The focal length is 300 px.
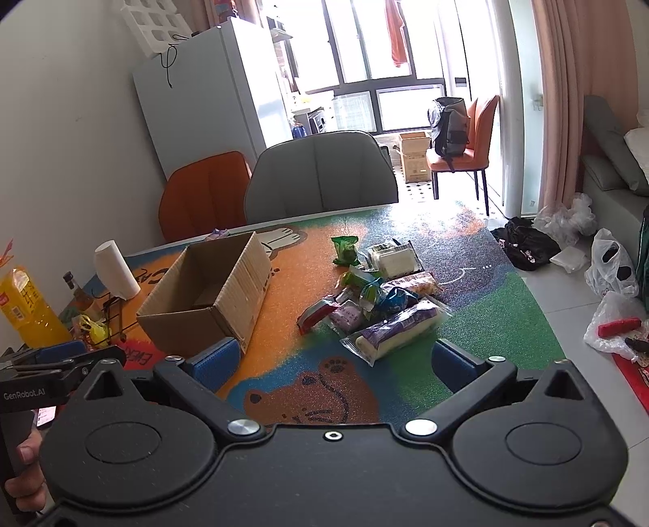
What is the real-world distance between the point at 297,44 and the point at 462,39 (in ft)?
5.774

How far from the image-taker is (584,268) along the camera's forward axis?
4.389 feet

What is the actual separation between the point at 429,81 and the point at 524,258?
90.53 inches

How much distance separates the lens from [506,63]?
4.241 feet

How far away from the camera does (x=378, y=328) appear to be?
1.202ft

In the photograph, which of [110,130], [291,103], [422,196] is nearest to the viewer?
[110,130]

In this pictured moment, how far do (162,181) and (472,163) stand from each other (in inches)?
72.48

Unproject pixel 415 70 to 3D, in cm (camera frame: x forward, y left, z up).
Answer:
(266.8, -87.3, 212.6)

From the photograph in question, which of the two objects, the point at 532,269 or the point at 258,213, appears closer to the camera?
the point at 258,213

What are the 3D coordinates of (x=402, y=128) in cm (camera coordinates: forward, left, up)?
(311.0, -78.2, 158.6)

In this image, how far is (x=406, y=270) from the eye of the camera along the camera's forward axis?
47.3 cm

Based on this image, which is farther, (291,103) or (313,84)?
(313,84)

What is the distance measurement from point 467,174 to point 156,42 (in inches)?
105.18

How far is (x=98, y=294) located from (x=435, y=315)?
867 millimetres

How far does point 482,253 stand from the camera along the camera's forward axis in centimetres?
49.9

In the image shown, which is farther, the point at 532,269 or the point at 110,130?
the point at 532,269

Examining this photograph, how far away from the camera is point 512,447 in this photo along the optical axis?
1.74 inches

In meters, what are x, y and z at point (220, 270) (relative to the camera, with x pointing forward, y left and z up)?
(0.573, 0.225, -0.005)

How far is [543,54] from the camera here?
1.080 m

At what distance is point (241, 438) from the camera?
53 mm

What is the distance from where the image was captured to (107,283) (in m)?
0.571

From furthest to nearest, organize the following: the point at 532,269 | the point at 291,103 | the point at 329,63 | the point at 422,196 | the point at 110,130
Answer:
the point at 329,63 > the point at 422,196 > the point at 291,103 > the point at 532,269 > the point at 110,130

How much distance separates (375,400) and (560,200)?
1977mm
